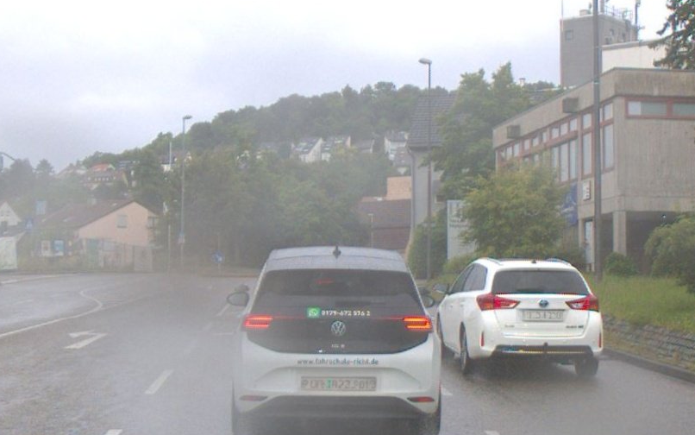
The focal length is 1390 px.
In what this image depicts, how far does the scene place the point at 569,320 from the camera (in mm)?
16814

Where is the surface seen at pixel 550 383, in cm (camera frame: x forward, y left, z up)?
(1687, -246, -192)

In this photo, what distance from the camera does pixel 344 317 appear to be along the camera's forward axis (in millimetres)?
10900

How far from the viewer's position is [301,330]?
10840 millimetres

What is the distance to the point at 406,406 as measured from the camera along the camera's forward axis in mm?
10961

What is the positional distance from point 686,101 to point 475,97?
19.2 metres

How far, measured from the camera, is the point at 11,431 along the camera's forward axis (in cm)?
1180

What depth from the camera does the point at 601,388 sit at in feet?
52.4

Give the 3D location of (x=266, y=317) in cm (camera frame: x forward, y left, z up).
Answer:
(1089, 63, -75)

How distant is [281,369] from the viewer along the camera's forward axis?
10.8m

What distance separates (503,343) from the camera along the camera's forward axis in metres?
16.8

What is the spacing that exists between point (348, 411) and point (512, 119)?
52822 mm

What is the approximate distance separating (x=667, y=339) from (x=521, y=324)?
186 inches

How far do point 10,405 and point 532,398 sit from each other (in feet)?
20.9

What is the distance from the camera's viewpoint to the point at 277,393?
10.8 meters

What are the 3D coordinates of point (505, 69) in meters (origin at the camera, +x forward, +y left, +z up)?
(70.34, -7.95, 7.08)
